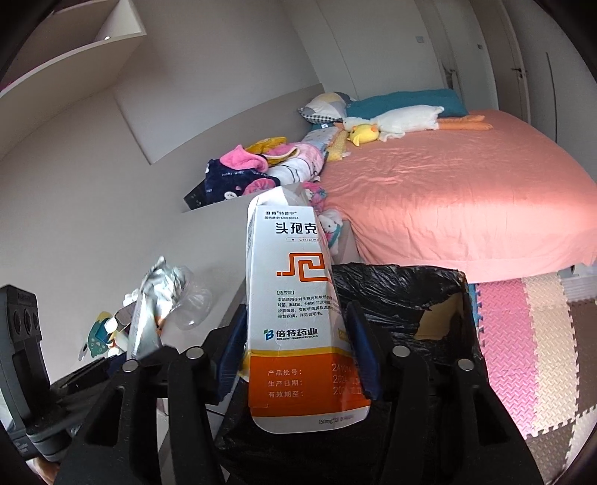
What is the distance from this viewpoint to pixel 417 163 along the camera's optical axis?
0.962m

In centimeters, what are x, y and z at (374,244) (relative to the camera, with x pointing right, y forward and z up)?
(31.4, 91.4, 2.9)

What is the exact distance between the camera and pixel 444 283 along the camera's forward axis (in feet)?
0.991

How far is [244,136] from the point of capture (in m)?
1.084

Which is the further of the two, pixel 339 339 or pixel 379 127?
pixel 379 127

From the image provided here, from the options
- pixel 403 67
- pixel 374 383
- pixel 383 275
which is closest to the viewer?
pixel 374 383

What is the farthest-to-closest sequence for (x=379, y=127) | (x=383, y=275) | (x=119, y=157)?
(x=379, y=127), (x=119, y=157), (x=383, y=275)

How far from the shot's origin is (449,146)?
974 millimetres

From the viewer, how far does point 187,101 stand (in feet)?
2.424

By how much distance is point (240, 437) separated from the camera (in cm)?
24.8

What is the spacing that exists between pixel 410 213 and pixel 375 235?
0.557 ft

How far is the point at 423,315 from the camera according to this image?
1.251 ft

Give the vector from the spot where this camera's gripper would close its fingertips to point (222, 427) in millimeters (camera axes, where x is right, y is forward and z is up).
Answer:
(-111, 119, -220)

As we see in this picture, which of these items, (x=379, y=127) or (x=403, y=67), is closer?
(x=379, y=127)

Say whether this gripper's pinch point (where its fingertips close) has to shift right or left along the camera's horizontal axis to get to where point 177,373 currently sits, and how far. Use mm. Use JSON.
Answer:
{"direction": "left", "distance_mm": 42}

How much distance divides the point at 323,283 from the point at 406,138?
4.929 feet

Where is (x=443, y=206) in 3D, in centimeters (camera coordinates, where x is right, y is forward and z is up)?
(54.1, 72.2, 16.9)

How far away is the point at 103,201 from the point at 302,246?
710mm

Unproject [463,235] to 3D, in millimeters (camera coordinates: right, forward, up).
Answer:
(650, 730, 60)

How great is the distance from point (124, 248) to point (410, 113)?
1.720m

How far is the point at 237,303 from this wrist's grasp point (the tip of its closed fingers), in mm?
214

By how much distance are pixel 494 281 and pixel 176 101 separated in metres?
1.612

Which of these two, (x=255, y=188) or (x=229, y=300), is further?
(x=255, y=188)

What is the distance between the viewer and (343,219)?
35.03 inches

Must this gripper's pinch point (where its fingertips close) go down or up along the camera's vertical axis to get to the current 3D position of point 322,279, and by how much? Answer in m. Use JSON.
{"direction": "up", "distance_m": 0.023}

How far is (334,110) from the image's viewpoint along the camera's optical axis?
1.633m

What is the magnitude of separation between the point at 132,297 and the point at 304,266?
18.27 inches
